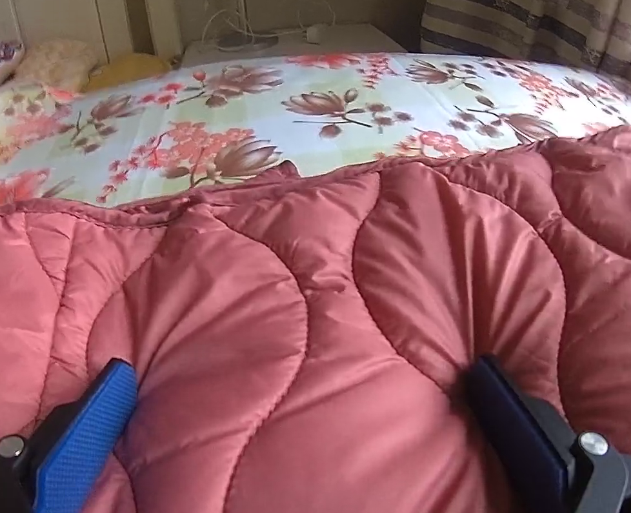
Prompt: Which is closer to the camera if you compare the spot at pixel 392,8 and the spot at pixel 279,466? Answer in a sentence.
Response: Of the spot at pixel 392,8 and the spot at pixel 279,466, the shallower in depth is the spot at pixel 279,466.

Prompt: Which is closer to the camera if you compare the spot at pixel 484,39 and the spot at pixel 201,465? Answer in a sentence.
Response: Of the spot at pixel 484,39 and the spot at pixel 201,465, the shallower in depth is the spot at pixel 201,465.

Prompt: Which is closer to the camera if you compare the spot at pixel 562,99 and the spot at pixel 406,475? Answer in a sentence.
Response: Of the spot at pixel 562,99 and the spot at pixel 406,475, the shallower in depth is the spot at pixel 406,475.

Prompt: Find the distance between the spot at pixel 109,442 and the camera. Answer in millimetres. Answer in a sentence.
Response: The distance from the camera to the spot at pixel 109,442 is 90 mm.

